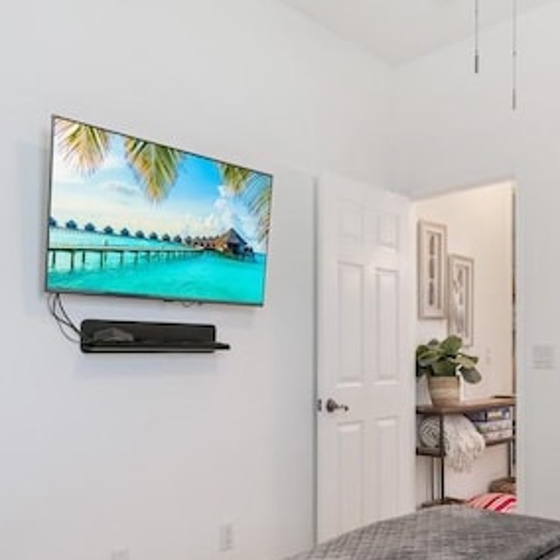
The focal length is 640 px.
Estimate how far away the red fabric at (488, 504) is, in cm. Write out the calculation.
Opposite edges: (466, 501), (517, 506)
True size ≈ 37.3 cm
Apparent size = √((517 - 466)² + (506 - 501)²) = 51 px
Distance from the camera = focal length × true size / apparent size = 640 × 37.3 / 51 = 468.1 cm
